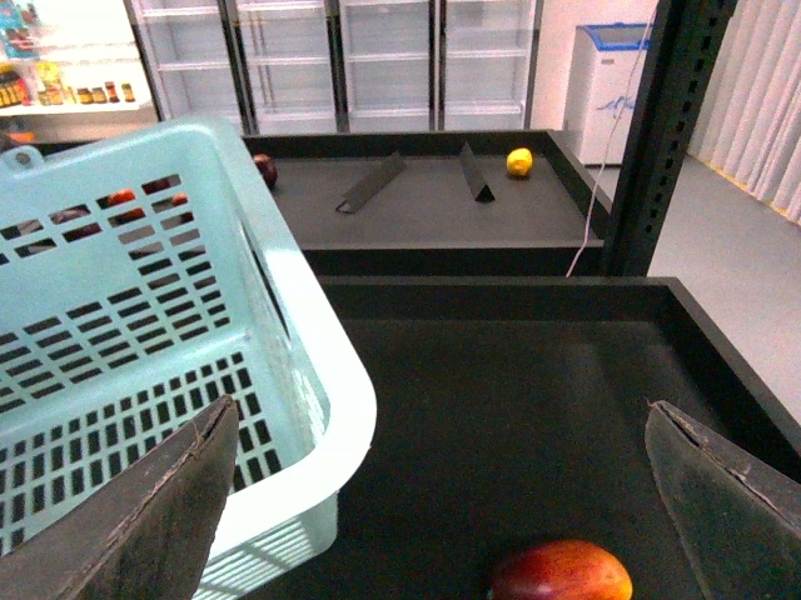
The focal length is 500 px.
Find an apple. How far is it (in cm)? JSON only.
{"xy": [560, 576], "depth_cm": 40.7}
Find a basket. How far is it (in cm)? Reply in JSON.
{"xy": [149, 325], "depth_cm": 39.6}
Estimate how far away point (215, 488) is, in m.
0.088
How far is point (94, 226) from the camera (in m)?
0.345
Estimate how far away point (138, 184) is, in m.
0.331
